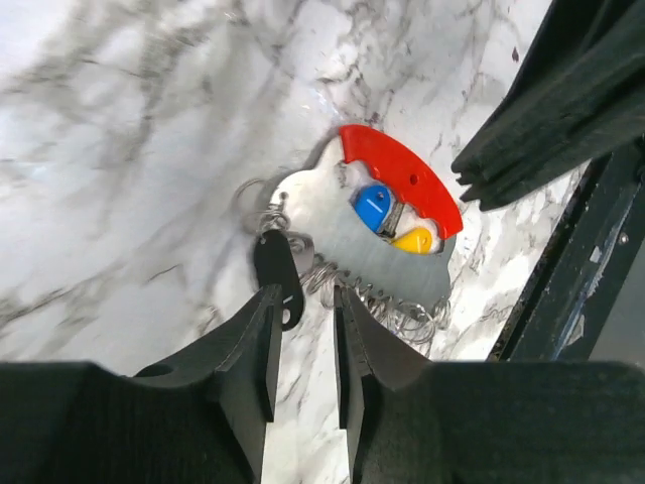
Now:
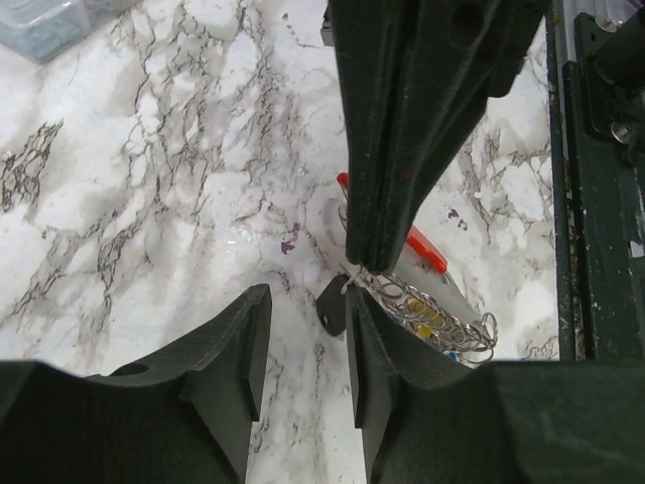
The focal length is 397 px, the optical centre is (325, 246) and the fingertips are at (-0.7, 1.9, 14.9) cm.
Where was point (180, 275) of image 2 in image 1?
[240, 125]
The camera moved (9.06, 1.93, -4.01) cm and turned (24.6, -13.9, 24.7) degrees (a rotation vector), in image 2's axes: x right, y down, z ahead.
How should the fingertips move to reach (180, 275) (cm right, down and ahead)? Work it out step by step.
In image 1: (240, 125)
Lens distortion: small
Corrected for the turn = (240, 125) rotated by (-24.6, 13.9, -24.7) degrees = (332, 320)
Disparity in x = 332 - 180 = 152 px
Pixels from centre = 332 - 325 = 7 px
Depth = (focal length * move right - pixels from centre * move ahead) / disparity = (397 * 9.06 - 7 * (-4.01)) / 152 = (3596.82 - (-28.07)) / 152 = 3624.89 / 152 = 23.8 cm
Right of the camera = (x - centre x) * depth / focal length = (180 - 325) * 23.8 / 397 = -8.7 cm
Down from the camera = (y - centre y) * depth / focal length = (275 - 246) * 23.8 / 397 = 1.7 cm
From the fingertips = (right, down, depth) - fingertips = (-8.7, 1.7, 23.8) - (-0.7, 1.9, 14.9) = (-8.0, -0.2, 8.9) cm
Is that point where the fingertips would close? no
